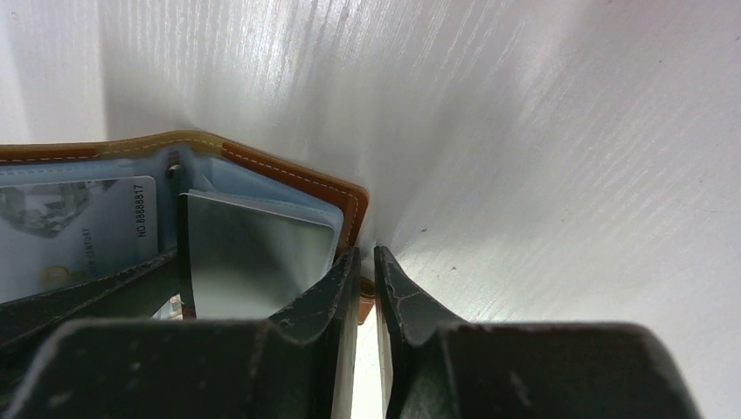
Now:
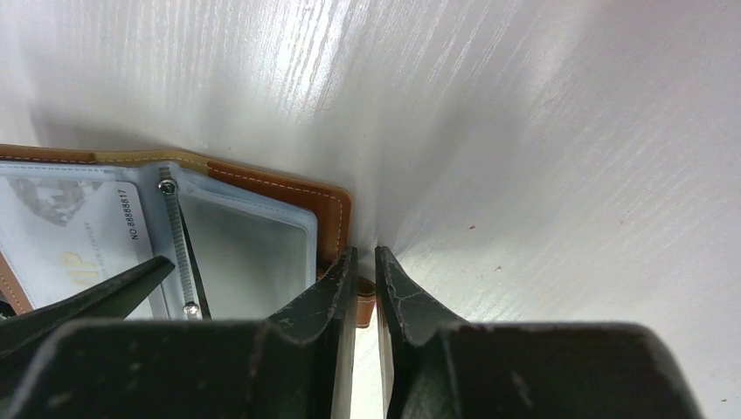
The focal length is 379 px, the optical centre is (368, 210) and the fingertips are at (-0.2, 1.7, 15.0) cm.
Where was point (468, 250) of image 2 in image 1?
[464, 247]
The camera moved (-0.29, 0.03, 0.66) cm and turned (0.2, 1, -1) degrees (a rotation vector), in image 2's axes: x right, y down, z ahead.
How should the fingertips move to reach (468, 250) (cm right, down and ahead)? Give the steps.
In image 1: (464, 247)
Lens distortion: small
With the camera's turn undone = (464, 247) rotated by (-0.2, -1, 1) degrees = (456, 250)
Shift in x = 456 - 468 = -12 px
Pixels from centre = 456 - 368 = 88 px
Depth = (focal length * move right - pixels from centre * move ahead) / shift = (379 * (-0.29) - 88 * 0.66) / (-12) = (-109.91 - 58.08) / (-12) = -167.99 / (-12) = 14.0 cm
Right of the camera = (x - centre x) * depth / focal length = (468 - 368) * 14.0 / 379 = 3.7 cm
Down from the camera = (y - centre y) * depth / focal length = (250 - 210) * 14.0 / 379 = 1.5 cm
From the fingertips = (right, down, depth) - fingertips = (3.7, 1.5, 14.0) - (-0.2, 1.7, 15.0) = (3.9, -0.2, -1.0) cm
Between the fingers? maybe
